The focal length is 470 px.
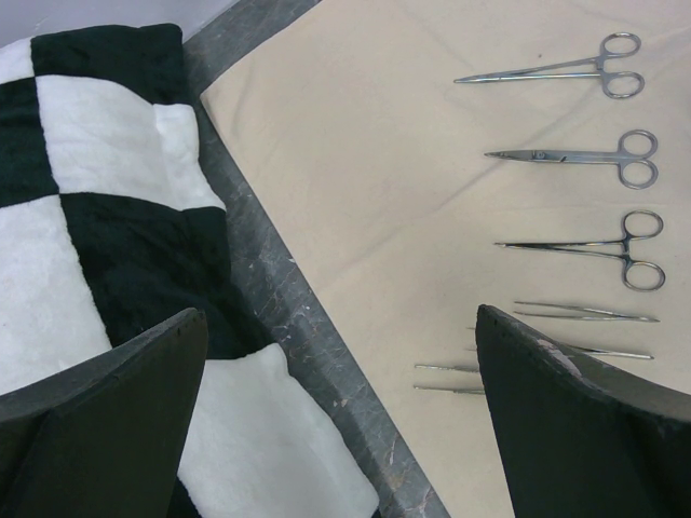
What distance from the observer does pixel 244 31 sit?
56.6 centimetres

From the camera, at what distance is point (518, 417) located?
0.111 metres

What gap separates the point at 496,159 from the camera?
418 millimetres

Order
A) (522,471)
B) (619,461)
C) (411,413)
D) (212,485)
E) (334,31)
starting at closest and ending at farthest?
1. (619,461)
2. (522,471)
3. (212,485)
4. (411,413)
5. (334,31)

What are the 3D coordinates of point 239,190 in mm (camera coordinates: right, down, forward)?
(-113, -72, 494)

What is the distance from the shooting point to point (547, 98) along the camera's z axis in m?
0.421

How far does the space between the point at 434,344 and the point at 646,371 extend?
0.153 meters

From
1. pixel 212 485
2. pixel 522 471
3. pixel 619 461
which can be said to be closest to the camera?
pixel 619 461

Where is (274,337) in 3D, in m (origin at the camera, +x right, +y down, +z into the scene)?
(-0.066, 0.073, 0.433)

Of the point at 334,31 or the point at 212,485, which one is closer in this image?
the point at 212,485

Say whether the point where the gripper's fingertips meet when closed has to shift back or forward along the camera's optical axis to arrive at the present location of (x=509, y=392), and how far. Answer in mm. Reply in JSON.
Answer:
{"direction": "back", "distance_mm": 32}

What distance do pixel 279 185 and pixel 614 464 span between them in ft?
1.425

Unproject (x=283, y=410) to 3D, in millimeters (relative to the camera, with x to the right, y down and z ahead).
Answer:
(-45, 110, 338)

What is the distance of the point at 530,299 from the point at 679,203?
0.137 meters

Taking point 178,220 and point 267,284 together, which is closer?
point 178,220

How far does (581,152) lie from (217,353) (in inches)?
13.33

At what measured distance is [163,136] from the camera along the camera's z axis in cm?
45.2

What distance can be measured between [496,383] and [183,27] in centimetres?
61.9

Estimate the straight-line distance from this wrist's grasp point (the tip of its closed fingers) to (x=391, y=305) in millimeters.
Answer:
261

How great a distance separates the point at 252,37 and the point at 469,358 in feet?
1.467

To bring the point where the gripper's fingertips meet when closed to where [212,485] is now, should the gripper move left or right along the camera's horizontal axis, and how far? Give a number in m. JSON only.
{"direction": "left", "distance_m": 0.073}

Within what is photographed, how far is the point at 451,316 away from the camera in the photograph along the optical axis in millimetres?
388

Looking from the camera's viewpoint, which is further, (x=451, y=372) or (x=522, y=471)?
(x=451, y=372)

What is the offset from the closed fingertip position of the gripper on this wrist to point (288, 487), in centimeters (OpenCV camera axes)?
(-3.4, 12.4, 14.1)

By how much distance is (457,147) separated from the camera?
433 mm

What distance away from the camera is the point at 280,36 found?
1.774 feet

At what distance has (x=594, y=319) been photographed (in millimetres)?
355
